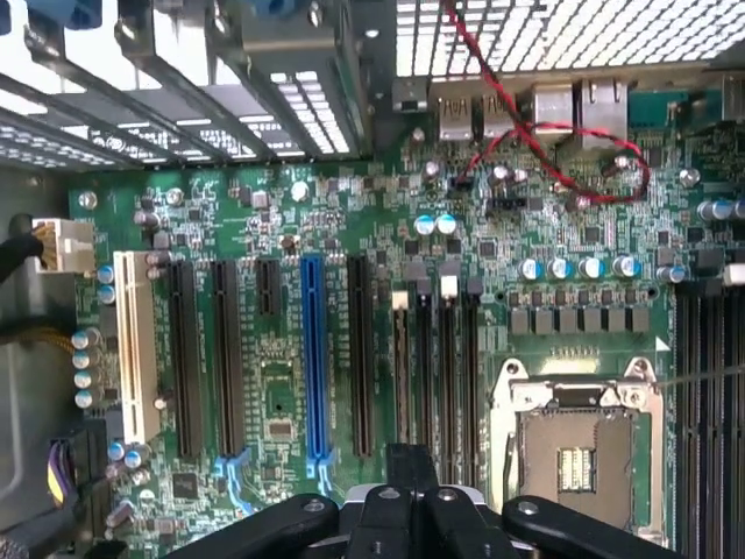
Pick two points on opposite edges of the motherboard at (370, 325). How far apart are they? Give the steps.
Real size ≈ 29.3 cm
Endpoints: (83, 331), (736, 318)
Apparent size = sqrt((736 - 83)^2 + (331 - 318)^2) = 653 px
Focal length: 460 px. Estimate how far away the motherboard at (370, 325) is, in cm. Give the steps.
Distance from the camera = focal length * real size / apparent size = 460 * 29.3 / 653 = 20.6 cm
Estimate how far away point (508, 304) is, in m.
0.206
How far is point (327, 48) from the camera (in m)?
0.098
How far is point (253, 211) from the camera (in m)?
0.211
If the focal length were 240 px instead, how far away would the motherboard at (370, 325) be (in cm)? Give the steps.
Distance from the camera = focal length * real size / apparent size = 240 * 29.3 / 653 = 10.8 cm
